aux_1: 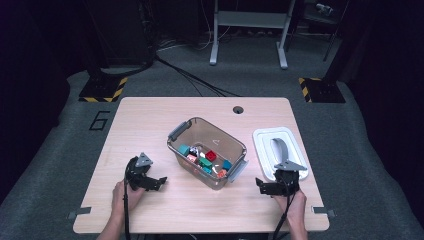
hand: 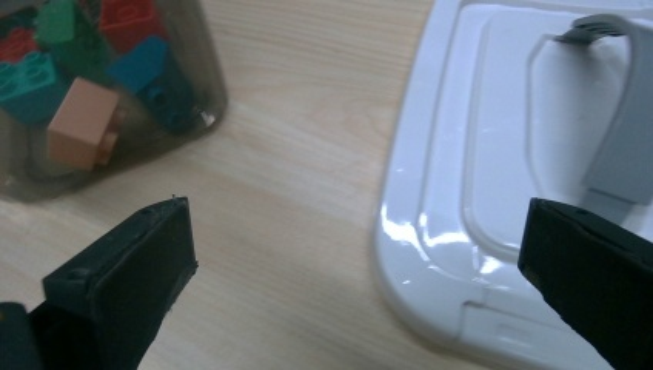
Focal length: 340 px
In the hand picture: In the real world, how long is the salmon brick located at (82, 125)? 48 mm
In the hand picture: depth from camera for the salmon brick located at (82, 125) 163 mm
